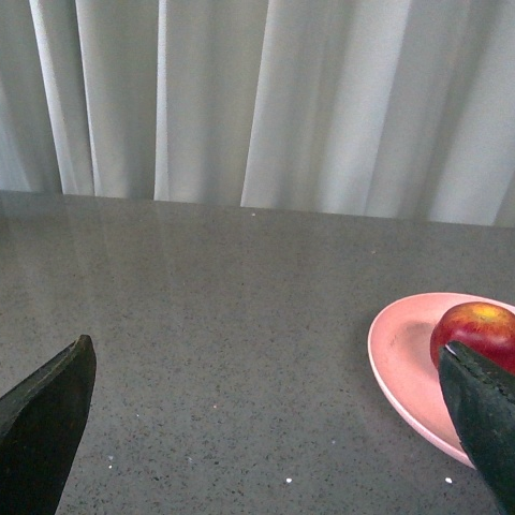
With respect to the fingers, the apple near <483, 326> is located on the right.
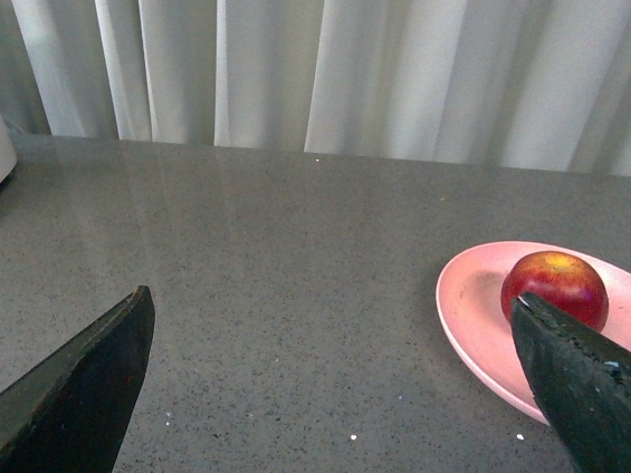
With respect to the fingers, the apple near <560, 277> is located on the right.
